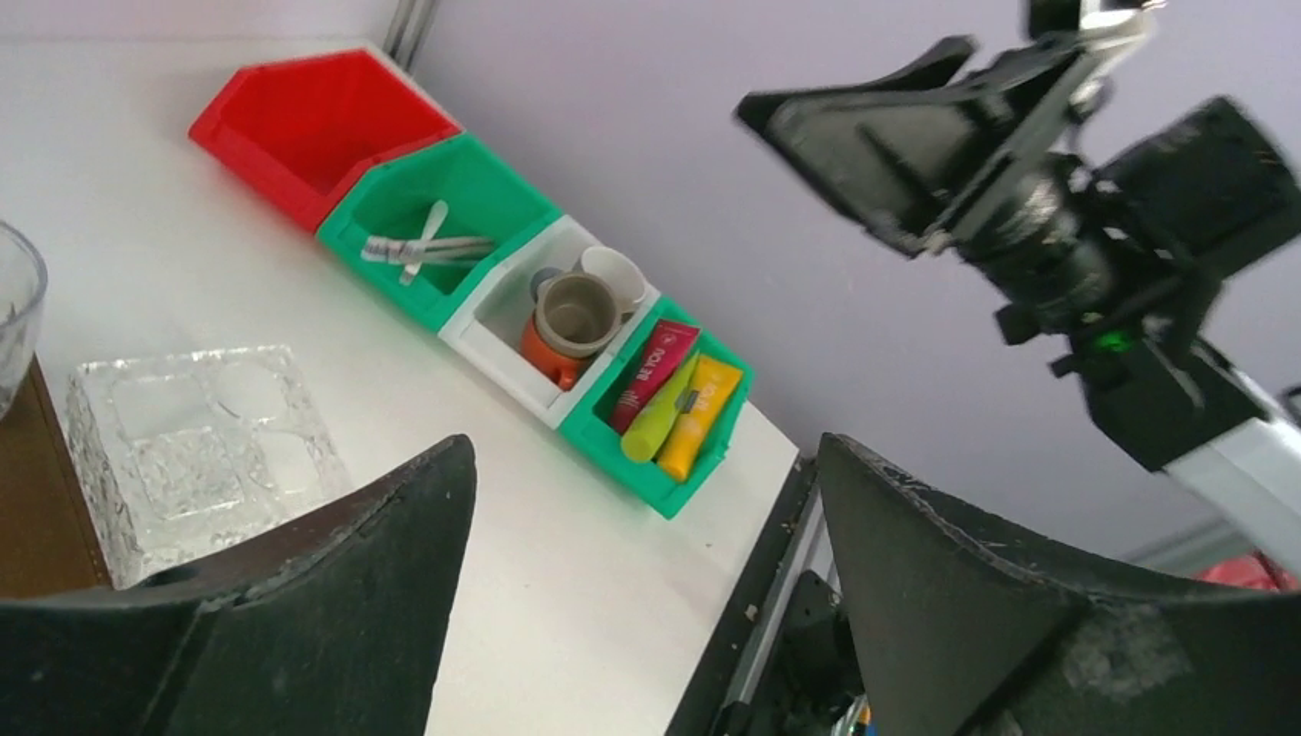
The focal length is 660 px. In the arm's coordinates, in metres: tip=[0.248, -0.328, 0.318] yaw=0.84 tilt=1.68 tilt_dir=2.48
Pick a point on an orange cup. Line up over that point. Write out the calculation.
Orange cup: pixel (557, 367)
Spot straight below the gripper: below the picture
Gap right in the picture ≈ 0.076 m
Gap up in the picture ≈ 0.300 m
Picture right, in the arm's axes = (cos(yaw), sin(yaw)) = (cos(0.84), sin(0.84)) = (0.667, 0.745)
Picture up, in the arm's axes = (-sin(yaw), cos(yaw)) = (-0.745, 0.667)
Move = gap right × picture right + gap up × picture up = 0.076 × (0.667, 0.745) + 0.300 × (-0.745, 0.667) = (-0.173, 0.257) m
Target = tip + move = (0.248, -0.328) + (-0.173, 0.257) = (0.075, -0.071) m
Distance to move = √((-0.173)² + 0.257²) = 0.310 m
Lined up before the move (within 0.02 m)? 0.310 ≥ 0.02, so no
